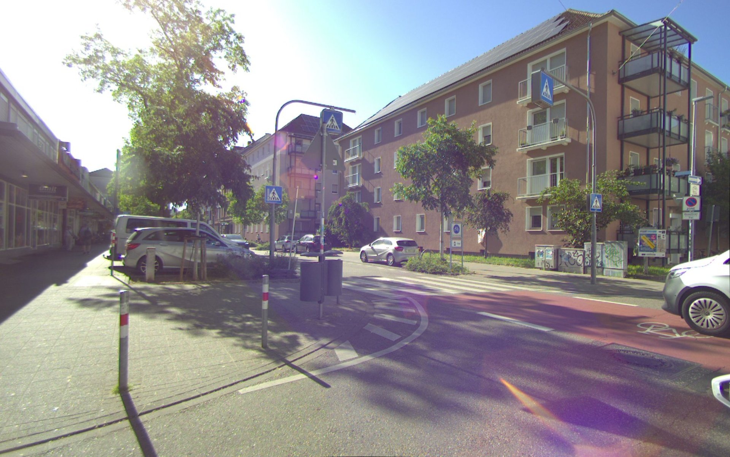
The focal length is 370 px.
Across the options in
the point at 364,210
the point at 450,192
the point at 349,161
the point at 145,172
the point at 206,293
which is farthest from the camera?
the point at 349,161

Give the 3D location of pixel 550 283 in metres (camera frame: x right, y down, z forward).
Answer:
(5.98, 1.65, 12.25)

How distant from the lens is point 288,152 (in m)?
51.7

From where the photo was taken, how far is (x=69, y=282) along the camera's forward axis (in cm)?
880

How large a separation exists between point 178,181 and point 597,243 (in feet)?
51.5

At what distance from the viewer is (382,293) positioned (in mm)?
8994

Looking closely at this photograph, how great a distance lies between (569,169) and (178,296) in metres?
20.0

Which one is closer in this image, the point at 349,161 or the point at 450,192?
the point at 450,192

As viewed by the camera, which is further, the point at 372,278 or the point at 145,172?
the point at 372,278

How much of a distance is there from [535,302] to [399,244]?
36.2ft

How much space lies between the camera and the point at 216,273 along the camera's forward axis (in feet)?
39.6

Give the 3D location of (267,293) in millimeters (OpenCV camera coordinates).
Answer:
(-2309, 1361, 8570)

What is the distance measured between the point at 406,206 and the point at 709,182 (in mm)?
20190

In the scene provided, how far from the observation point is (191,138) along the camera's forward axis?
1022 cm

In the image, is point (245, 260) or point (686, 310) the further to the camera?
point (245, 260)

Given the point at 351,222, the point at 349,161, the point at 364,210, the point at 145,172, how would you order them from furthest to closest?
the point at 349,161
the point at 364,210
the point at 351,222
the point at 145,172

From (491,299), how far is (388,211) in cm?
2660

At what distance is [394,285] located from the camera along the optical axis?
34.1ft

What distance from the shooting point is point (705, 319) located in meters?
5.99

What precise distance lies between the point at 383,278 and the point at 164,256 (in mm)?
7205

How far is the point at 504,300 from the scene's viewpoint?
836cm

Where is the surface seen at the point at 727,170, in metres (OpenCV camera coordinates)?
(20.78, -3.39, 21.64)

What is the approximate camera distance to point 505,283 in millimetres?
12043
